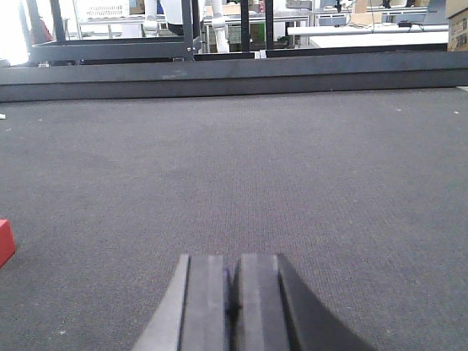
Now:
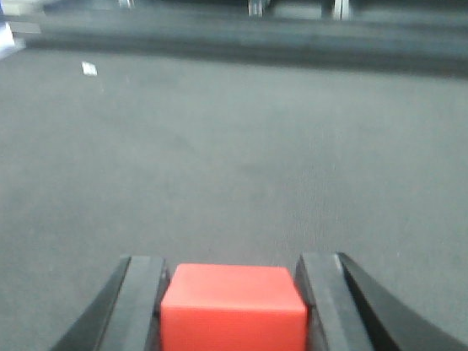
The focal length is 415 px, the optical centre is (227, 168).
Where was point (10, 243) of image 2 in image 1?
out of view
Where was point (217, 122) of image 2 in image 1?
[141, 142]
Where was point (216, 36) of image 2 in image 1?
[136, 74]
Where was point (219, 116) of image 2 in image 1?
[143, 137]
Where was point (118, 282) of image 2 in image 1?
on the gripper
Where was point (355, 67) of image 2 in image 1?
[279, 91]
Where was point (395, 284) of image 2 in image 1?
[353, 248]
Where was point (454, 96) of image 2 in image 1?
[376, 102]
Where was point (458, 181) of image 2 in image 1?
[397, 158]
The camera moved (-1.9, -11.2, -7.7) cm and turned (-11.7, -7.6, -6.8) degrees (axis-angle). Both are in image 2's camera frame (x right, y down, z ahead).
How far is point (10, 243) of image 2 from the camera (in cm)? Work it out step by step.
Match in image 1: out of view, so can't triangulate
Estimated depth ≈ 49.4 cm
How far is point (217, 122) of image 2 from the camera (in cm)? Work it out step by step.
Match in image 1: (141, 142)
Lens distortion: small
Without the rotation = (141, 142) rotated by (11.7, 7.6, 6.8) degrees = (204, 49)
Disparity in y = 49 − 122 = -73 px
Pixels from centre = 49 − 168 = -119 px
Depth = (focal length × move down − pixels from centre × move ahead) ÷ disparity = (415 × (-11.2) − (-119) × (-7.7)) ÷ (-73) = (-4648 − 916.3) ÷ (-73) = -5564.3 ÷ (-73) = 76.2 cm
